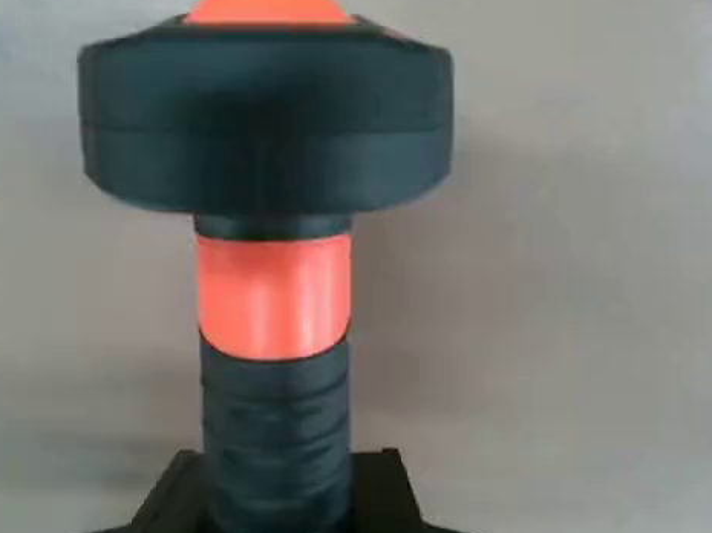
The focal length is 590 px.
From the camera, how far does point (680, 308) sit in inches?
9.91

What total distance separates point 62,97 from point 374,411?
169 millimetres

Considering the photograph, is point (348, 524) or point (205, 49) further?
point (348, 524)

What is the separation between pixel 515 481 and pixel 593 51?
0.183 m

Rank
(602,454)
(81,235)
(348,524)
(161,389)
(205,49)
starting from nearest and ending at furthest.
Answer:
1. (205,49)
2. (348,524)
3. (81,235)
4. (161,389)
5. (602,454)

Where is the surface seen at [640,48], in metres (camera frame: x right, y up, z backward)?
(0.101, 0.077, -0.218)

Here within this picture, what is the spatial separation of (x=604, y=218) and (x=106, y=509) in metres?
0.241

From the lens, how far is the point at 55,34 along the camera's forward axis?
7.61 inches

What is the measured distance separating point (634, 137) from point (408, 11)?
0.097 meters

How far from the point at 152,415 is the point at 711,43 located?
10.04 inches

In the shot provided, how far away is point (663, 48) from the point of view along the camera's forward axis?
0.717ft

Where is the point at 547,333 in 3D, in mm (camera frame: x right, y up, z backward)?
(79, -28, -248)

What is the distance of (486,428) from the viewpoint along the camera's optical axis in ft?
0.849

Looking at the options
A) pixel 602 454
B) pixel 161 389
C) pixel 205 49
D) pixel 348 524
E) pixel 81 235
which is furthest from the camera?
pixel 602 454

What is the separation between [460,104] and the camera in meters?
0.216

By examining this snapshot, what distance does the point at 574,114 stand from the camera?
0.728ft

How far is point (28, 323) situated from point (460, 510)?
203 mm

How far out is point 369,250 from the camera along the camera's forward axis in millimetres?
228

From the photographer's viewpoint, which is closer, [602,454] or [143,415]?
[143,415]

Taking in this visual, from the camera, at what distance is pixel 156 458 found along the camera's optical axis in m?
0.245

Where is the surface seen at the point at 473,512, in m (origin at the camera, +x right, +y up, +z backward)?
(0.054, -0.114, -0.272)

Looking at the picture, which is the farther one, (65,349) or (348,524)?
(65,349)

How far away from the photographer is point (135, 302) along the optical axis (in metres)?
0.224
